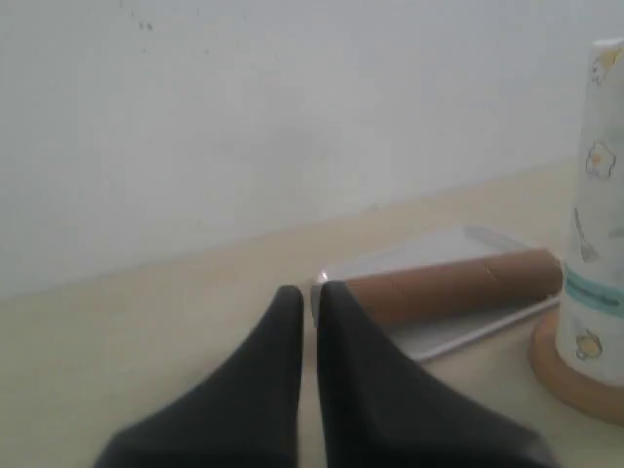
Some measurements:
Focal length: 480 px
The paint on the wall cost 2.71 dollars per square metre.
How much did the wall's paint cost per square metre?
2.71 dollars
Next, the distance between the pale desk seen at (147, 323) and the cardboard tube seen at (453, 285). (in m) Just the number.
0.334
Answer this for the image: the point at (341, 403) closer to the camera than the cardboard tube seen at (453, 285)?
Yes
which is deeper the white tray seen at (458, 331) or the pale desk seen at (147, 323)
pale desk
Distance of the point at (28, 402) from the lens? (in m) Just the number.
0.439
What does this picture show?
A brown cylinder lies across a flat white object on a pale surface, with a patterned white roll on a round brown base to the right and dark gripper fingers in the foreground.
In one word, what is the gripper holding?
Nothing
